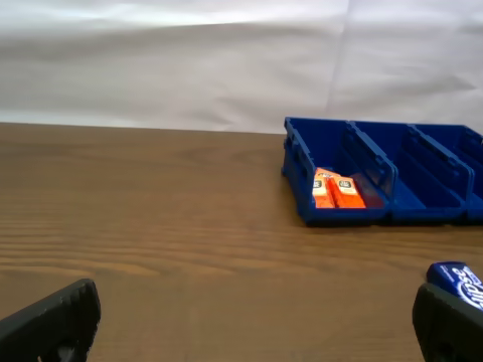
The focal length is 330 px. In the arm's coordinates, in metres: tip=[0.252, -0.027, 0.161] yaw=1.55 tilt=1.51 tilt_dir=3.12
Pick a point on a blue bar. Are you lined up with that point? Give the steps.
Blue bar: pixel (467, 287)
Going straight down, the gripper lands: below the picture
Gap right in the picture ≈ 0.205 m
Gap up in the picture ≈ 0.156 m
Picture right, in the arm's axes = (cos(yaw), sin(yaw)) = (cos(1.55), sin(1.55)) = (0.021, 1.000)
Picture up, in the arm's axes = (-sin(yaw), cos(yaw)) = (-1.000, 0.021)
Move = gap right × picture right + gap up × picture up = 0.205 × (0.021, 1.000) + 0.156 × (-1.000, 0.021) = (-0.152, 0.208) m
Goal = tip + move = (0.252, -0.027) + (-0.152, 0.208) = (0.100, 0.181) m
Length of the move = √((-0.152)² + 0.208²) = 0.258 m
Lined up (within 0.02 m)? 0.258 ≥ 0.02, so no
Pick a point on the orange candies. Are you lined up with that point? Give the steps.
Orange candies: pixel (338, 191)
Going straight down, the gripper lands: below the picture
Gap right in the picture ≈ 0.107 m
Gap up in the picture ≈ 0.291 m
Picture right, in the arm's axes = (cos(yaw), sin(yaw)) = (cos(1.55), sin(1.55)) = (0.021, 1.000)
Picture up, in the arm's axes = (-sin(yaw), cos(yaw)) = (-1.000, 0.021)
Move = gap right × picture right + gap up × picture up = 0.107 × (0.021, 1.000) + 0.291 × (-1.000, 0.021) = (-0.289, 0.113) m
Goal = tip + move = (0.252, -0.027) + (-0.289, 0.113) = (-0.037, 0.086) m
Length of the move = √((-0.289)² + 0.113²) = 0.310 m
Lined up (within 0.02 m)? 0.310 ≥ 0.02, so no
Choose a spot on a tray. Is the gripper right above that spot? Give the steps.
Tray: pixel (429, 213)
Going straight down, the gripper lands: below the picture
Gap right in the picture ≈ 0.212 m
Gap up in the picture ≈ 0.264 m
Picture right, in the arm's axes = (cos(yaw), sin(yaw)) = (cos(1.55), sin(1.55)) = (0.021, 1.000)
Picture up, in the arm's axes = (-sin(yaw), cos(yaw)) = (-1.000, 0.021)
Move = gap right × picture right + gap up × picture up = 0.212 × (0.021, 1.000) + 0.264 × (-1.000, 0.021) = (-0.260, 0.218) m
Goal = tip + move = (0.252, -0.027) + (-0.260, 0.218) = (-0.008, 0.191) m
Length of the move = √((-0.260)² + 0.218²) = 0.339 m
Lined up (within 0.02 m)? 0.339 ≥ 0.02, so no
